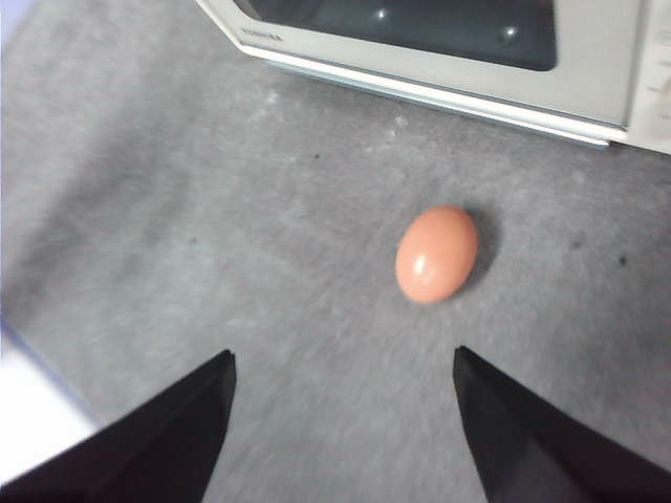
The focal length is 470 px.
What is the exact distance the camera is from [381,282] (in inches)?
12.25

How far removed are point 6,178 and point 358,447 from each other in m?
0.500

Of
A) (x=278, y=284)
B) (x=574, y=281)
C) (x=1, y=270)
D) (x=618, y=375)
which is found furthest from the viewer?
(x=1, y=270)

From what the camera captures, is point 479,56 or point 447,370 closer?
point 479,56

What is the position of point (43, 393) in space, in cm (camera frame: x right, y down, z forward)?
(-25.4, 12.2, 40.1)

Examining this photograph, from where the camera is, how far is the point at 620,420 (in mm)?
236

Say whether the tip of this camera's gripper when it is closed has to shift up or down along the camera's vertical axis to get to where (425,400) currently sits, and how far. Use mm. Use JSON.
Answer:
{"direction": "down", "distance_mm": 58}

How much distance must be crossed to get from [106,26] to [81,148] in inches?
6.58

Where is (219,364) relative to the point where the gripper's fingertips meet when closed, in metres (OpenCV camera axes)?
(-0.030, -0.003, -0.012)

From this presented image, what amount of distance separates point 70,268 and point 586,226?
0.425 metres

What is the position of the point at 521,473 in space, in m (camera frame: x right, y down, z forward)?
(0.032, 0.040, 0.086)

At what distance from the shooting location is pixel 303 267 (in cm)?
33.8

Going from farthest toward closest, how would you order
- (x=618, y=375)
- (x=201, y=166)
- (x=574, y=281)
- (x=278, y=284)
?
(x=201, y=166)
(x=278, y=284)
(x=574, y=281)
(x=618, y=375)

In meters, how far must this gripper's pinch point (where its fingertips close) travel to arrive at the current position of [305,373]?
0.197

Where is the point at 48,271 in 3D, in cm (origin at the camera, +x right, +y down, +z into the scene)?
(-27.9, 2.1, 44.9)

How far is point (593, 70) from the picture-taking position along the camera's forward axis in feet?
0.709

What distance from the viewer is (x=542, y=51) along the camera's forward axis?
0.225 m

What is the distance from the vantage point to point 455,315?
0.935 ft

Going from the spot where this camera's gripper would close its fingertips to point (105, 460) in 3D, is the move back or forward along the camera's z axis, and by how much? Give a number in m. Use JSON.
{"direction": "back", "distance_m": 0.050}

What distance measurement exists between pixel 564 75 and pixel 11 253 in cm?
52.0

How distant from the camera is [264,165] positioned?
1.263ft

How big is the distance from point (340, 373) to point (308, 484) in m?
0.067

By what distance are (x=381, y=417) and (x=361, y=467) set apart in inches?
1.20

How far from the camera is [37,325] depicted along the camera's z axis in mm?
432

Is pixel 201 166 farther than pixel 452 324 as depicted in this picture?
Yes

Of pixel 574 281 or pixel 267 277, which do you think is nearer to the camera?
pixel 574 281

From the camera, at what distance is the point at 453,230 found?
0.267 m
